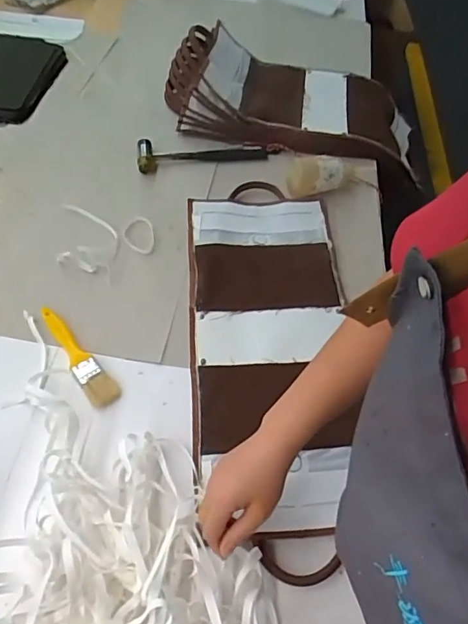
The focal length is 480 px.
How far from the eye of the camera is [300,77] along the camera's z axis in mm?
948

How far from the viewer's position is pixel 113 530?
1.616 ft

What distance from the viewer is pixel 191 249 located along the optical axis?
2.490 ft

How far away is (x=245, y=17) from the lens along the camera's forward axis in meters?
1.132

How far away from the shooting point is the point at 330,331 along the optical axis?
68.7 cm

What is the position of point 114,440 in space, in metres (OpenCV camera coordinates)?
(-0.146, 0.156, 0.591)

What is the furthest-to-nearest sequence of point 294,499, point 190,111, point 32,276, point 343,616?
1. point 190,111
2. point 32,276
3. point 294,499
4. point 343,616

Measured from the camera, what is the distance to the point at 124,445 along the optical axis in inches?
21.45

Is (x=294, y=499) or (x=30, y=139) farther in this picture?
(x=30, y=139)

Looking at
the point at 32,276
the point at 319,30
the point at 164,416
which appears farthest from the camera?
the point at 319,30

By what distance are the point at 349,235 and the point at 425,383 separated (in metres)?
0.569

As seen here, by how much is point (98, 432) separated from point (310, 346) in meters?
0.299

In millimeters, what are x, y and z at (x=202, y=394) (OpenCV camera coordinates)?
(-41, 109, 638)

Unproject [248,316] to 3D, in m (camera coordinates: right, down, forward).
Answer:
(0.021, 0.007, 0.704)

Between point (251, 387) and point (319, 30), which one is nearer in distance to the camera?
point (251, 387)

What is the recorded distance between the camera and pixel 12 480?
55.6 cm

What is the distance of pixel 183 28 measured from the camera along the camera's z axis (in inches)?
47.85

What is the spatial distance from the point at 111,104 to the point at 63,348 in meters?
0.624

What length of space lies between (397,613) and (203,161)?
2.593ft

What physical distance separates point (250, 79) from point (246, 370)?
22.76 inches

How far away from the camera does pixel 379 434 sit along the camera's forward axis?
0.948ft

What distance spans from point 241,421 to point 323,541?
0.166 m

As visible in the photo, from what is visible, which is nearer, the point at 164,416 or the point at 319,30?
the point at 164,416
